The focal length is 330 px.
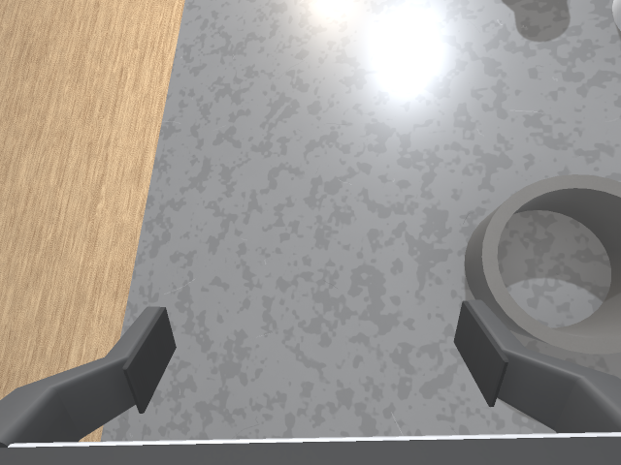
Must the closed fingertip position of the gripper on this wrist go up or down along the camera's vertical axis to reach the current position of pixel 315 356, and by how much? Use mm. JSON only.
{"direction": "down", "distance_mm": 58}

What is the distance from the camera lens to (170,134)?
0.306 metres

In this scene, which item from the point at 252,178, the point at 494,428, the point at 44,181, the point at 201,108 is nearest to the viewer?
the point at 494,428

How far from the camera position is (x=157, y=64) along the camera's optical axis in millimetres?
1431

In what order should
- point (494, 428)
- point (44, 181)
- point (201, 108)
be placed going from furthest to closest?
point (44, 181)
point (201, 108)
point (494, 428)

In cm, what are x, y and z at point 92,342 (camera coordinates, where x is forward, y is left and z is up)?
(125.9, 83.9, -42.4)

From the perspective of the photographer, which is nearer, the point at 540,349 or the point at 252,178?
the point at 540,349

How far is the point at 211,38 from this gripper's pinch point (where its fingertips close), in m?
0.313

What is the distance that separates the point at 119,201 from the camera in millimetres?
1348

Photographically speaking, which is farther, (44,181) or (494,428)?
(44,181)

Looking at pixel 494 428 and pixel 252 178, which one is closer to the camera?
pixel 494 428

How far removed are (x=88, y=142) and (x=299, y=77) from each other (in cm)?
154.4

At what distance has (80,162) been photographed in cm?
144.3

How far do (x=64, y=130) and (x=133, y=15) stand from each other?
2.037ft

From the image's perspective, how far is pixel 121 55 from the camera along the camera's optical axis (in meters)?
1.496

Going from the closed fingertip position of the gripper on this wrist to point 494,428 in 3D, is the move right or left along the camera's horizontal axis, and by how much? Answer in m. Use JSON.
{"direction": "right", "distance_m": 0.112}

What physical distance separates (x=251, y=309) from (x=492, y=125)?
225 mm

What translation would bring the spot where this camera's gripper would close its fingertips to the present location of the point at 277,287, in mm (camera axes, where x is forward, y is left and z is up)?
(141, 27, -11)

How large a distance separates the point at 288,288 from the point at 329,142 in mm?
120

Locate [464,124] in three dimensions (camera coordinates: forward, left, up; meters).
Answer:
(0.240, -0.113, 0.079)

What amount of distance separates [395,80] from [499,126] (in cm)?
8.5

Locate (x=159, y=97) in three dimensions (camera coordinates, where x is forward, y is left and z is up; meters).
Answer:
(1.395, 0.644, 0.578)

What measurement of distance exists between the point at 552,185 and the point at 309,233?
15.5 centimetres

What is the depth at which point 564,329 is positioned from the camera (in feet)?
0.630

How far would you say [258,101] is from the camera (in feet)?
0.945

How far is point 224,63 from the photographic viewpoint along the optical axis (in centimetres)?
30.5

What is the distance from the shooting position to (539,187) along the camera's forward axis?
176 millimetres
